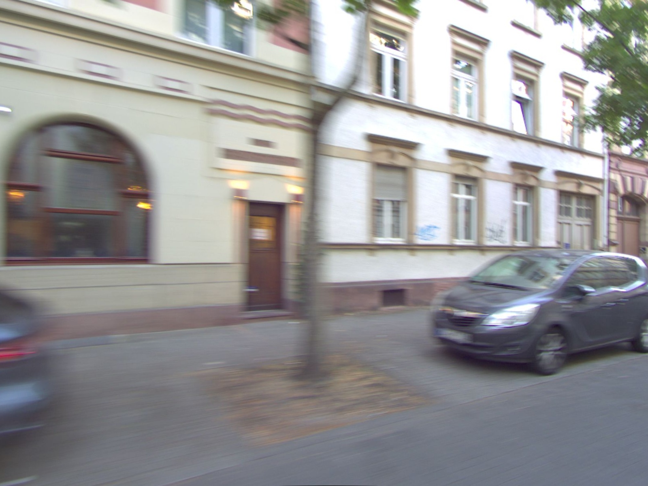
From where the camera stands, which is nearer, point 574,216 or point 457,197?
point 457,197

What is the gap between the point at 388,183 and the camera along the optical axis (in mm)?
10023

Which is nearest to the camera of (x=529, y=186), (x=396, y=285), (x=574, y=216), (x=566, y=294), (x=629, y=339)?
(x=566, y=294)

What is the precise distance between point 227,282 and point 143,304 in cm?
152

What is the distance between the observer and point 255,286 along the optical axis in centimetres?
841

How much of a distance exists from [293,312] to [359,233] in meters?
2.39

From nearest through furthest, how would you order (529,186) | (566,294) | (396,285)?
(566,294) → (396,285) → (529,186)

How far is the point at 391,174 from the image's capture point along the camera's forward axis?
10.0 meters

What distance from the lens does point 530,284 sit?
5397mm

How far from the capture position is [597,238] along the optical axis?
14882 millimetres

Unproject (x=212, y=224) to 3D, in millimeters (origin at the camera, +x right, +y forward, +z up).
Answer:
(-2107, 7613, 329)

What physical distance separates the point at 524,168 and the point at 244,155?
9197 mm

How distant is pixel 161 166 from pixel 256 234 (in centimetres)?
229

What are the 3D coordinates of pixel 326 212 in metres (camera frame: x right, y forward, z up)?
(0.05, 8.85, 0.66)

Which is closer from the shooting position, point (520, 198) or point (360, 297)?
point (360, 297)

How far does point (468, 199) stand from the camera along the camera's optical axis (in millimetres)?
11538

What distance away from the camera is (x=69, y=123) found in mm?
6720

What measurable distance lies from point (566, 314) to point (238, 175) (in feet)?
19.8

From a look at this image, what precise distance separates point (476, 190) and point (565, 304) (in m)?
6.72

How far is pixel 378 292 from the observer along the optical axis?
379 inches

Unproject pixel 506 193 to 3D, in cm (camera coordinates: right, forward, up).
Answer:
(554, 1204, 144)

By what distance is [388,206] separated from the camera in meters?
10.6

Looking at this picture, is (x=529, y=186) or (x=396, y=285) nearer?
(x=396, y=285)
